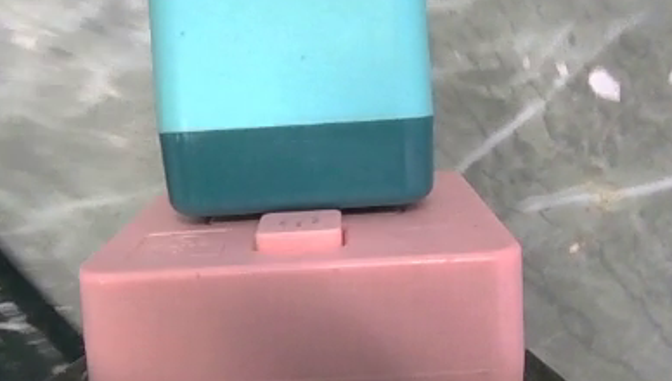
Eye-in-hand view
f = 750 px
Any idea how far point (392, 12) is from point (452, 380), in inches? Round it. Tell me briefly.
Straight-line distance, point (392, 12) to point (452, 380): 2 in.
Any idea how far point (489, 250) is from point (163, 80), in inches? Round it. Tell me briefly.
Straight-line distance, point (489, 250) to point (163, 80): 2 in.
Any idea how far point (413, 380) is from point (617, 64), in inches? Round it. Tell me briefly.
Straight-line distance, point (413, 380) to point (617, 64): 4 in.
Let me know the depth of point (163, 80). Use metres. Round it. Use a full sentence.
The distance from the camera to point (163, 80) is 0.11 m.
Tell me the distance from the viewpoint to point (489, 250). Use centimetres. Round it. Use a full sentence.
From the lens, point (489, 250) is about 10 cm away.
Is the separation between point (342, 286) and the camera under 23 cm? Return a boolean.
True
